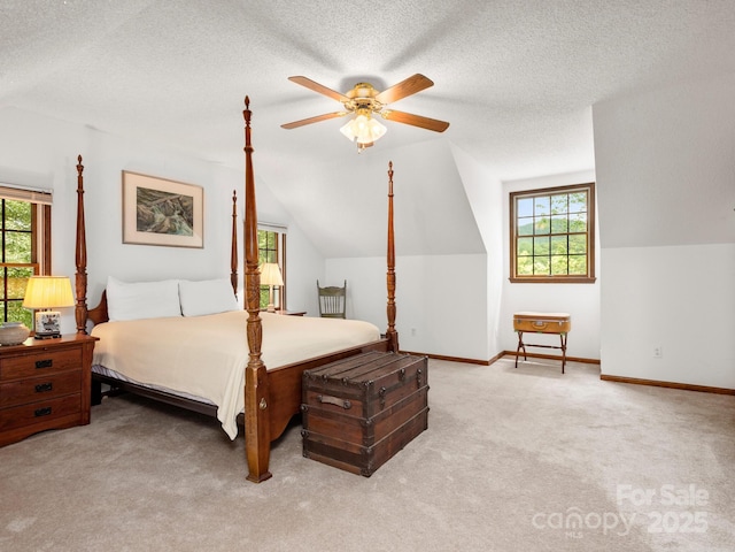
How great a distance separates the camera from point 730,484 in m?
2.25

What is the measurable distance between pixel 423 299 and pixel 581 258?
2046mm

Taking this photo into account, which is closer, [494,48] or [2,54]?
[2,54]

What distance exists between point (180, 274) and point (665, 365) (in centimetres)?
508

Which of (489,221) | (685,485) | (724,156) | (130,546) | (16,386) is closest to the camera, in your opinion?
(130,546)

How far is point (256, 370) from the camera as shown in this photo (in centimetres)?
232

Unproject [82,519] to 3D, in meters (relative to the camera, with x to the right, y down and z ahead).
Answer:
(-1.31, 1.12, 1.95)

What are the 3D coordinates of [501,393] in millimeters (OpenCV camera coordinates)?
(1259, 1108, 3992)

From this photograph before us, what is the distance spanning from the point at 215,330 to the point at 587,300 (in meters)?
4.39

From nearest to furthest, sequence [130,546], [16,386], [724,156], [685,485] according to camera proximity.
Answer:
1. [130,546]
2. [685,485]
3. [16,386]
4. [724,156]

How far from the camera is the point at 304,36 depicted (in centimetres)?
231

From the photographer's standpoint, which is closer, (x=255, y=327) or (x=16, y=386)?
(x=255, y=327)

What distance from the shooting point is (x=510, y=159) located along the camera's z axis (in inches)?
184

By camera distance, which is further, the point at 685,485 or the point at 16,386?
the point at 16,386

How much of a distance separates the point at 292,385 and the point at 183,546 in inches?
40.1

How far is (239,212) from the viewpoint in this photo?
512 cm

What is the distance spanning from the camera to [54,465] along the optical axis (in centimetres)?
249

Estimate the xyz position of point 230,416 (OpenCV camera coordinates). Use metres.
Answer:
(-0.78, 0.80, 2.42)

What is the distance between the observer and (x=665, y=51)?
2457 millimetres

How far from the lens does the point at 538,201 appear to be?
5617 mm

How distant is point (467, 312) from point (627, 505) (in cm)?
336

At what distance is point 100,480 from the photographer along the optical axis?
2314 millimetres

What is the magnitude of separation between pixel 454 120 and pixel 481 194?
5.16 feet
